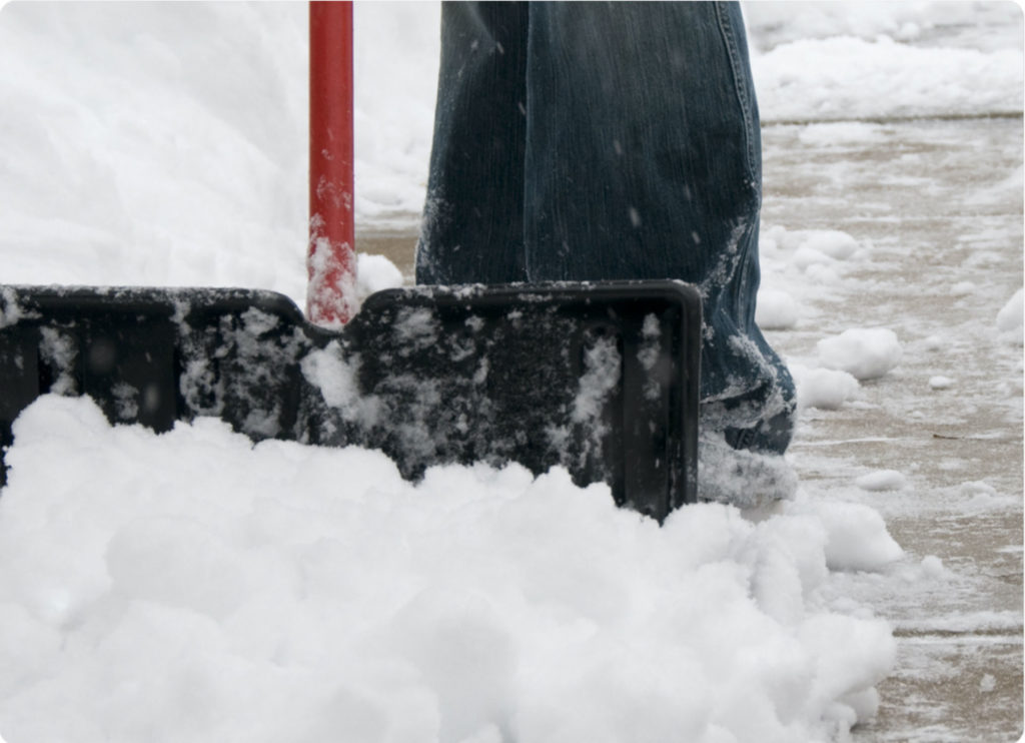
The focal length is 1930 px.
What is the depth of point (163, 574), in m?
1.16
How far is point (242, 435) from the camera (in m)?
1.29
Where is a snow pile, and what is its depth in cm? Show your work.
Location: (861, 351)
Edge pixels: (818, 352), (902, 351)
Size in the image = √((902 − 818)² + (352 − 351)²) = 84 px
Real size ≈ 8.2 cm
Distance from the camera = focal length × real size / size in the image = 1930 × 8.2 / 84 = 188.4 cm
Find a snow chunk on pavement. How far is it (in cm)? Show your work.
Location: (853, 535)
Edge pixels: (798, 501), (894, 561)
Size in the image = √((894 − 798)² + (561 − 501)²) = 113 px
Real size ≈ 8.3 cm
Distance from the camera = focal length × real size / size in the image = 1930 × 8.3 / 113 = 141.8 cm
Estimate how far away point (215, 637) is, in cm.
113.7
